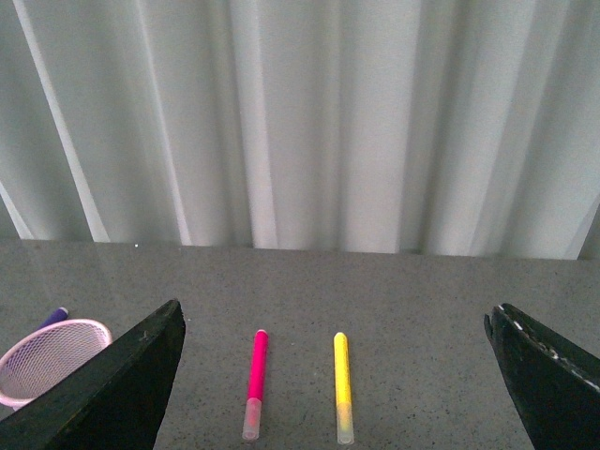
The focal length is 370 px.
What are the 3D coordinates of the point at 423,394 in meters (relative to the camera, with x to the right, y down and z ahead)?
(0.133, 0.178, 0.401)

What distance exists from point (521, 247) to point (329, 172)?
0.365m

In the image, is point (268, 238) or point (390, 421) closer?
point (390, 421)

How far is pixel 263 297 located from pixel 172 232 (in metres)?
0.260

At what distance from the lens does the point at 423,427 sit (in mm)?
367

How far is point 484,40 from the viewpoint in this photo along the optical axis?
0.478 meters

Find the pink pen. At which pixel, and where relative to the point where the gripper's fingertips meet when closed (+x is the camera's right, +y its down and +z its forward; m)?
(255, 382), offset (-0.056, 0.144, 0.302)

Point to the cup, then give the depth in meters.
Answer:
(47, 360), 0.351 meters

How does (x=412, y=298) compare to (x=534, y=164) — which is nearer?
(x=412, y=298)

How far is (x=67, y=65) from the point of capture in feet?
1.681

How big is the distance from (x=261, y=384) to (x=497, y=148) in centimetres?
44.6

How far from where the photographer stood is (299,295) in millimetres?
547

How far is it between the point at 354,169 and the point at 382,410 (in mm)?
349

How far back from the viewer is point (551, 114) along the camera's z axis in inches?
21.19

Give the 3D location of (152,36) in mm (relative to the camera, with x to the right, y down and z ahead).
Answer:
(-193, -253, 483)

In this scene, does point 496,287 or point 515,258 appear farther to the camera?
point 515,258

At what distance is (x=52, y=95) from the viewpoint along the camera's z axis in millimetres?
518

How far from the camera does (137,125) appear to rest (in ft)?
1.988

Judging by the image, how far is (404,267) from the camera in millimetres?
606
